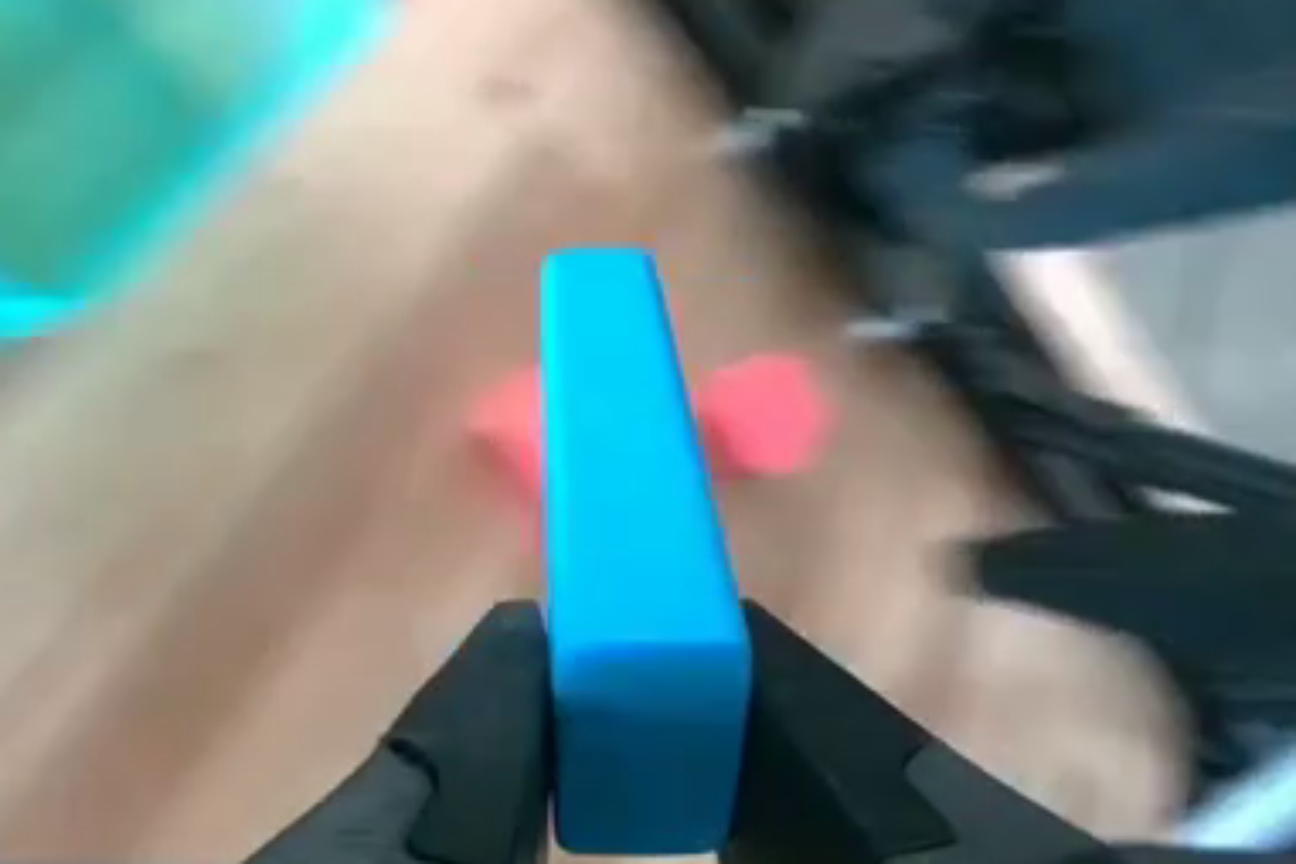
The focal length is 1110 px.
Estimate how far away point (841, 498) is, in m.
0.434
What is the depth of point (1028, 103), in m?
0.392
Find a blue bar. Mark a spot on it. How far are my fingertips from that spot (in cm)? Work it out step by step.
Where the fingertips would meet: at (630, 662), depth ≈ 11.0 cm
Blue bar: at (630, 542), depth ≈ 9.5 cm
Forward = object depth − fingertip depth = 9.5 − 11.0 = -1.5 cm
Right of the fingertips ≈ -0.1 cm
Down from the fingertips ≈ -1.3 cm
Straight-line distance = √(forward² + right² + down²) = √((-1.5)² + (-0.1)² + (-1.3)²) = 2.0 cm
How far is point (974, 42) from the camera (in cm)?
39.9
